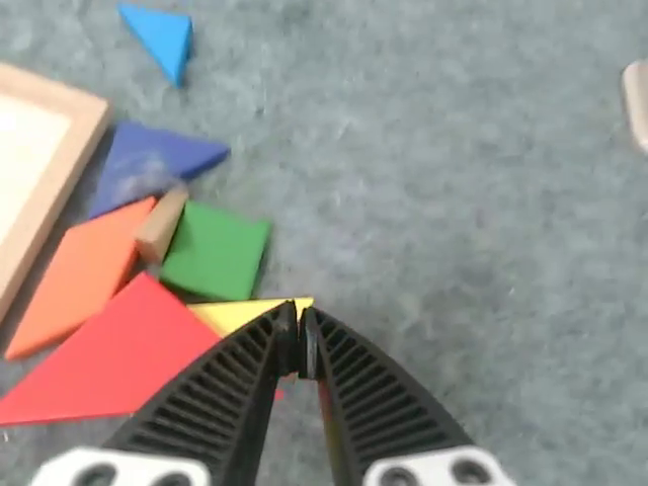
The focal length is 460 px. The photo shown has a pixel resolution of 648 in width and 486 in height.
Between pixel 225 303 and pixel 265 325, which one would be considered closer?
pixel 265 325

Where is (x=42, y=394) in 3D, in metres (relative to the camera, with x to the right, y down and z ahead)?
(-0.093, 0.048, 0.145)

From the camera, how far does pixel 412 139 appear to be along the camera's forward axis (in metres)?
0.24

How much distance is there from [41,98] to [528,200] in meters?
0.23

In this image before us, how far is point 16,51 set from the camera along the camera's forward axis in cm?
20.4

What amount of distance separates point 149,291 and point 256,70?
12.5 centimetres

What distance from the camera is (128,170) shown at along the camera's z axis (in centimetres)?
18.5

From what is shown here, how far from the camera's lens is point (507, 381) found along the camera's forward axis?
0.657 feet

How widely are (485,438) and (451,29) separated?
222 millimetres

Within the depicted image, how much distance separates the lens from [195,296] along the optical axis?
0.18 m

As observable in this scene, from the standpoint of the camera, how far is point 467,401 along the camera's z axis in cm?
19.3

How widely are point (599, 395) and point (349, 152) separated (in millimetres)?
161

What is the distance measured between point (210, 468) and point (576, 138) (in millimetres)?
265

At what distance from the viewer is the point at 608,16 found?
31.3cm

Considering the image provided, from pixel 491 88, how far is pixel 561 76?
53mm

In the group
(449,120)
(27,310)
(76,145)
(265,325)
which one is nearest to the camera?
(265,325)

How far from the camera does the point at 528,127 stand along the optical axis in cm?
25.7

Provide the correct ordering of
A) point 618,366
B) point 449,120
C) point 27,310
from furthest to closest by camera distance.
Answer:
point 449,120 → point 618,366 → point 27,310

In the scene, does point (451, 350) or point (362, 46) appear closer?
point (451, 350)

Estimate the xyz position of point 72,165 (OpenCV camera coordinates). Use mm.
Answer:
(-102, -30, 179)

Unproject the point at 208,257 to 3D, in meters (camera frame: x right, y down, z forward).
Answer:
(-0.050, 0.006, 0.182)

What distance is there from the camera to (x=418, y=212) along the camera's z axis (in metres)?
0.22

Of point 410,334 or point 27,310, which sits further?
point 410,334
